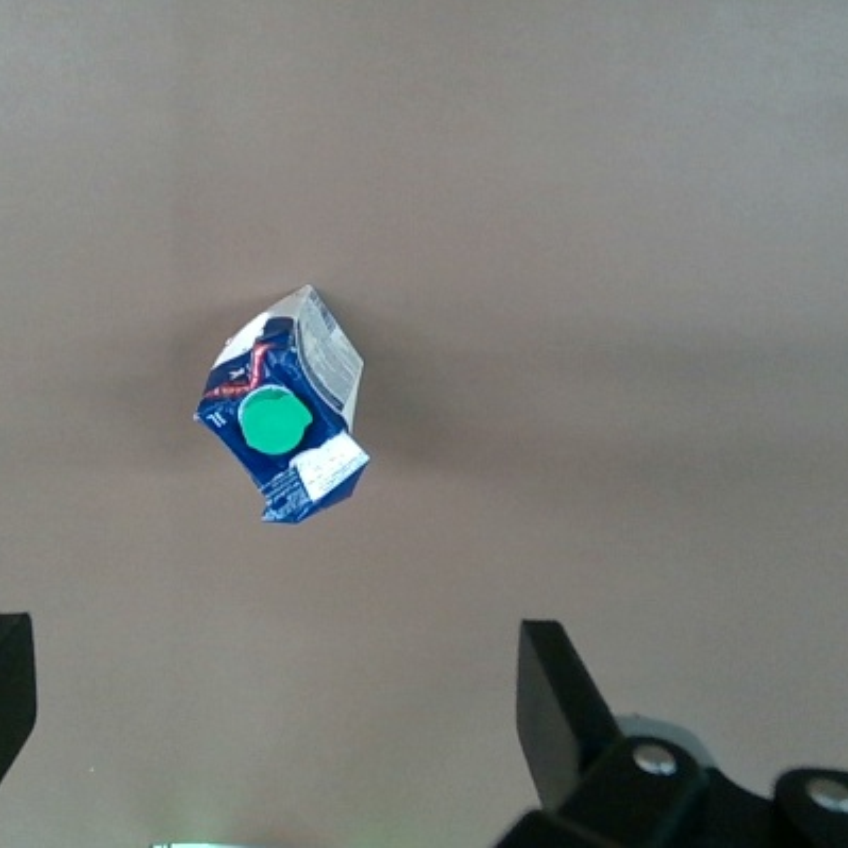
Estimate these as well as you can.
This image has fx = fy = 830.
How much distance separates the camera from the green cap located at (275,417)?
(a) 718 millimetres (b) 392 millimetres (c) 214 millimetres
b
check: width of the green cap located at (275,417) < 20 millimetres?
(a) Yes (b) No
b
